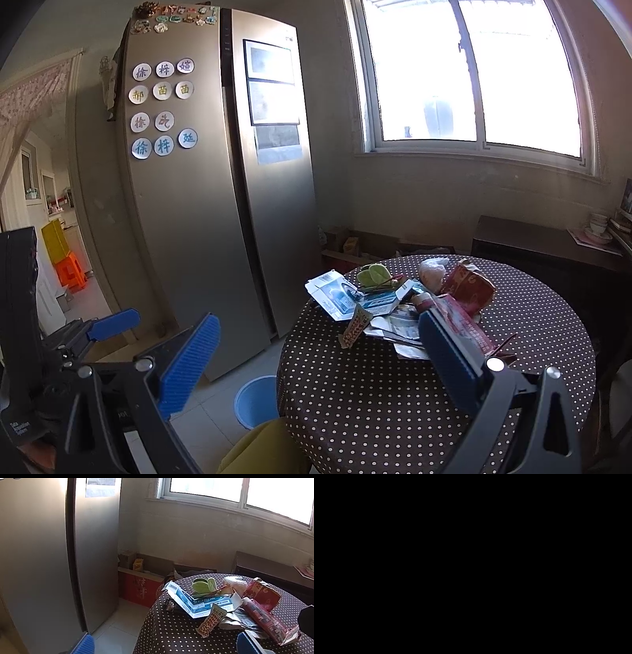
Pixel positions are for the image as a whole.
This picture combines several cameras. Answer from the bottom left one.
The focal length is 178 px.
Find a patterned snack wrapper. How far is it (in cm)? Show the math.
Pixel: (211, 620)
Edges: (200, 635), (221, 607)
Size in pixels = sqrt((221 - 200)^2 + (635 - 607)^2) = 35 px
True size: about 7.5 cm
Distance from the camera = focal length * true size / size in pixels = 178 * 7.5 / 35 = 38.1 cm
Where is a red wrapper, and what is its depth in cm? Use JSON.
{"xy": [268, 621], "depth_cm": 35.8}
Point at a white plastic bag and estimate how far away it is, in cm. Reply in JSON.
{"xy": [235, 583], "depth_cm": 52.2}
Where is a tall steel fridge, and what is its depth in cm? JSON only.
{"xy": [50, 536], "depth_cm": 67.3}
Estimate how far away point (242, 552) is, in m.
1.409
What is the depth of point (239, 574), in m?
1.054
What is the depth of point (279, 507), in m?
1.248
